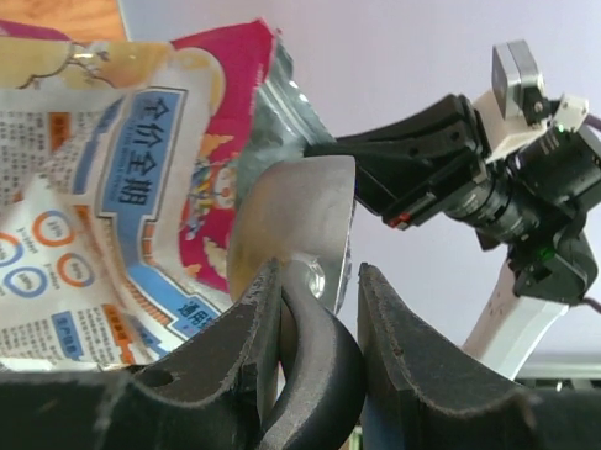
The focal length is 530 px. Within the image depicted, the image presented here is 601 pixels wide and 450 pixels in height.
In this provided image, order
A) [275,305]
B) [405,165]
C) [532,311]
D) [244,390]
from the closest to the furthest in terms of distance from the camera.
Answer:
[244,390] < [275,305] < [405,165] < [532,311]

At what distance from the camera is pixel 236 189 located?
0.27m

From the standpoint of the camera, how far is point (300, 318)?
0.12 meters

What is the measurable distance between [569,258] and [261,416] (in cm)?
42.9

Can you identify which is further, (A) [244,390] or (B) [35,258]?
(B) [35,258]

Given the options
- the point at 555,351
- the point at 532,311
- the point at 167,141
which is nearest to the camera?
the point at 167,141

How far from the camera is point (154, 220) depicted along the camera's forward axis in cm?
28.0

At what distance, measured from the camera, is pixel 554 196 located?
422mm

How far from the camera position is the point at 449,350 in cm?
8.6

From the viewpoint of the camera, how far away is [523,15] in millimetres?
702

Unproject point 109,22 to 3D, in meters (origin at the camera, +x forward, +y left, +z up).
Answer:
(0.689, 0.246, 0.262)

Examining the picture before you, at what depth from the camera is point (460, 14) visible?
716 millimetres

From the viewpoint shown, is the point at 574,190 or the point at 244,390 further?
the point at 574,190

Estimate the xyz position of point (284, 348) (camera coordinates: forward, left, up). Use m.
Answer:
(0.123, 0.004, -0.028)

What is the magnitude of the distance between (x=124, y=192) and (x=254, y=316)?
201 millimetres

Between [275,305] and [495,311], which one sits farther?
[495,311]

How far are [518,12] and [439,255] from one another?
39.8 centimetres

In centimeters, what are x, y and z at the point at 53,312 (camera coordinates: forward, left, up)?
(34.4, 15.5, -5.5)

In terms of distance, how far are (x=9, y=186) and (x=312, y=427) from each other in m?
0.30

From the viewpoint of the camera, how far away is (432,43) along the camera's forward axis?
0.74 m

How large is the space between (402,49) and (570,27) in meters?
0.23

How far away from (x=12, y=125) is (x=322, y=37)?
1.751 ft

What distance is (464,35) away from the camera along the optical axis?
0.73 meters
